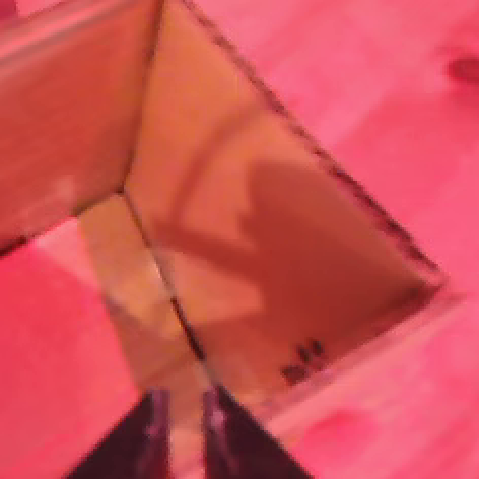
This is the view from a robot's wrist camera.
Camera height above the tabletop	346 mm
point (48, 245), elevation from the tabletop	33 mm
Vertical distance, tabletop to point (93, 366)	33 mm
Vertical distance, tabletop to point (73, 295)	34 mm
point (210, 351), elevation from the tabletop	37 mm
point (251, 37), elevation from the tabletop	0 mm
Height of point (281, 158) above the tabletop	157 mm
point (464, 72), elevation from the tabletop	0 mm
